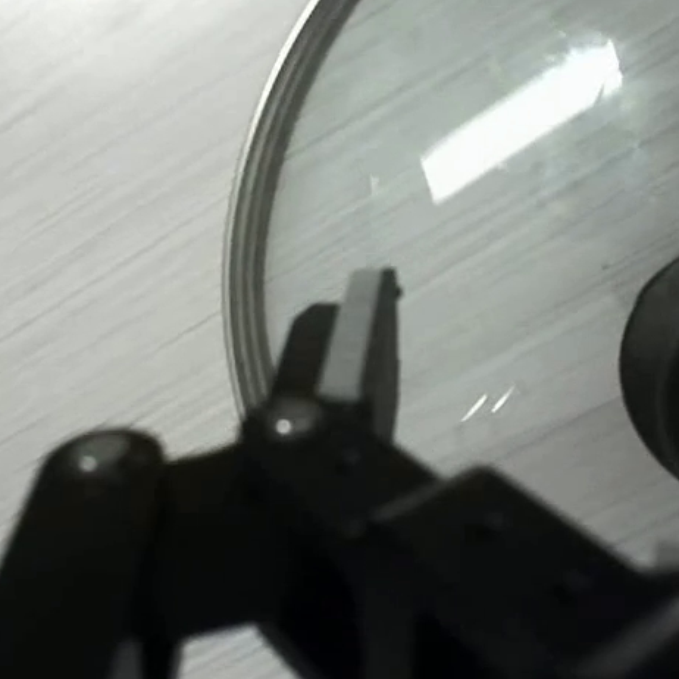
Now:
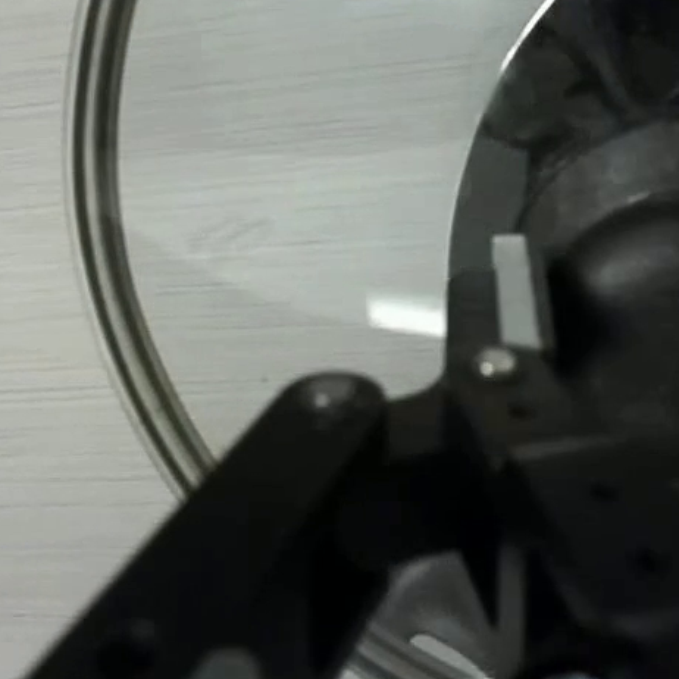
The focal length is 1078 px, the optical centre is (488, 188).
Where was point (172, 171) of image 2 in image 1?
[629, 117]
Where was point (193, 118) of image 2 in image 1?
[634, 12]
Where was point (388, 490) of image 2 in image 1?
on the gripper
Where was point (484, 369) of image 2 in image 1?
on the gripper
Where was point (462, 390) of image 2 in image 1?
on the gripper
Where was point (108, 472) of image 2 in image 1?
out of view
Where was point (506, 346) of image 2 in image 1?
on the gripper
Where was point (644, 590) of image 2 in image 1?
on the gripper
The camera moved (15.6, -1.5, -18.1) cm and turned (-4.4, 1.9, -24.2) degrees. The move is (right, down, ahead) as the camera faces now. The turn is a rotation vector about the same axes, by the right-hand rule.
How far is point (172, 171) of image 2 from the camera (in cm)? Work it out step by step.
Same point in image 1: (629, 117)
Lens distortion: small
Corrected for the turn = (629, 117) rotated by (4.4, -1.9, 24.2) degrees = (628, 93)
Parallax in x = 628 − 172 = 456 px
Pixels from centre = 628 − 488 = 140 px
Depth = (focal length × move right − pixels from centre × move ahead) / parallax = (1078 × 15.6 − 140 × (-18.1)) / 456 = (16816.8 − (-2534)) / 456 = 19350.8 / 456 = 42.4 cm
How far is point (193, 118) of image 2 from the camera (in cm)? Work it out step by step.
Same point in image 1: (634, 12)
Lens distortion: small
Corrected for the turn = (634, 12) rotated by (4.4, -1.9, 24.2) degrees = (677, -2)
Parallax in x = 677 − 193 = 484 px
Pixels from centre = 677 − 488 = 189 px
Depth = (focal length × move right − pixels from centre × move ahead) / parallax = (1078 × 15.6 − 189 × (-18.1)) / 484 = (16816.8 − (-3420.9)) / 484 = 20237.7 / 484 = 41.8 cm
